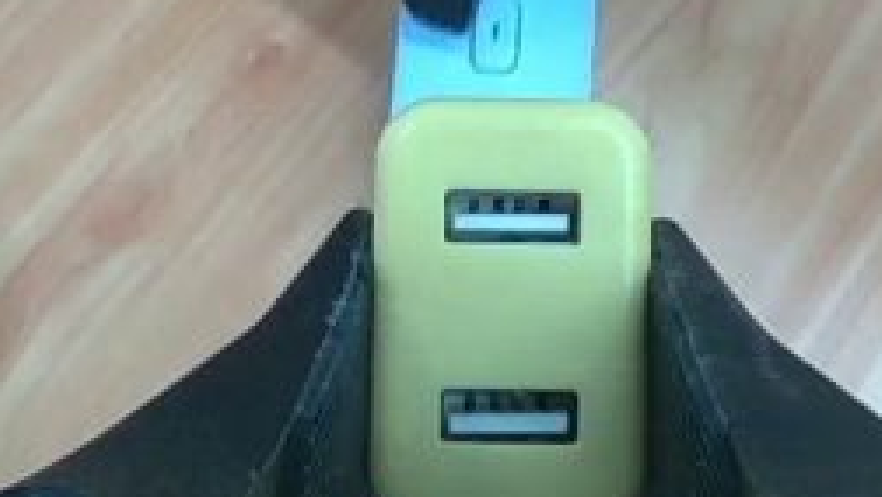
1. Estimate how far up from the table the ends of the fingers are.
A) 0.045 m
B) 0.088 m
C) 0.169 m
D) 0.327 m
C
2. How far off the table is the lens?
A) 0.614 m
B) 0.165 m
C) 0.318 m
C
